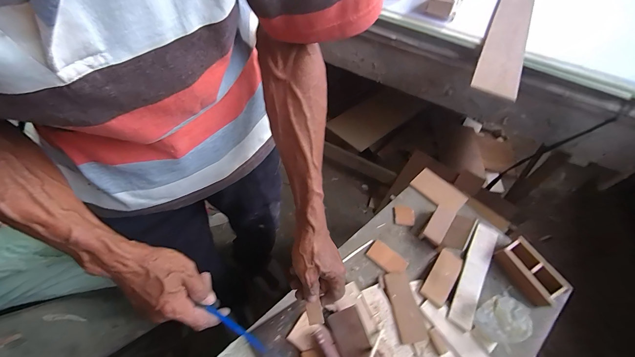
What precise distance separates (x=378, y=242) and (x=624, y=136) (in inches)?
25.76

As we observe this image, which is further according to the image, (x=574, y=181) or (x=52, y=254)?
(x=574, y=181)

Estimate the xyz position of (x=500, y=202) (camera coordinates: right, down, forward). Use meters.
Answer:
(0.638, 0.082, 0.979)

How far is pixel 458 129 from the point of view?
4.772 ft

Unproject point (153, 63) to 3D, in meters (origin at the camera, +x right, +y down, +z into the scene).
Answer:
(-0.114, -0.080, 0.196)

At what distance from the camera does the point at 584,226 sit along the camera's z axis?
1.199m

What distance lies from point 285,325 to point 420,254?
27.8 cm

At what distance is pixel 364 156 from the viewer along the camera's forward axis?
1.201 meters

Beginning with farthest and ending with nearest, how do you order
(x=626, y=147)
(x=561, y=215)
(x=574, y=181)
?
(x=561, y=215) → (x=574, y=181) → (x=626, y=147)

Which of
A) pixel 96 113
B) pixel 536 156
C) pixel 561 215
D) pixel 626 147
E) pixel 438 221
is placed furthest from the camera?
pixel 561 215

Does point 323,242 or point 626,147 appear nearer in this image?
point 323,242

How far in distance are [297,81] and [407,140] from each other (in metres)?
1.175

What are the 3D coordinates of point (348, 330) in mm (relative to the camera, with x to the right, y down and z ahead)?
(49, 239, 440)

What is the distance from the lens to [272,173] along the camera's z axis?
54.3cm

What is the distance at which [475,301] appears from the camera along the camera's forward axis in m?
0.492

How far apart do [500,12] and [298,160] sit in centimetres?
70.1

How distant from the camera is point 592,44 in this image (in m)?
1.141

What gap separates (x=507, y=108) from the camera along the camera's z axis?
0.691 metres

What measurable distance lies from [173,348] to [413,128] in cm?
133.5

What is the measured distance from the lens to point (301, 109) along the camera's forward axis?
1.068ft

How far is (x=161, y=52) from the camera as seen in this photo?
19.3cm

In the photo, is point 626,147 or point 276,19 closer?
point 276,19

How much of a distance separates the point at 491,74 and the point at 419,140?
2.683ft
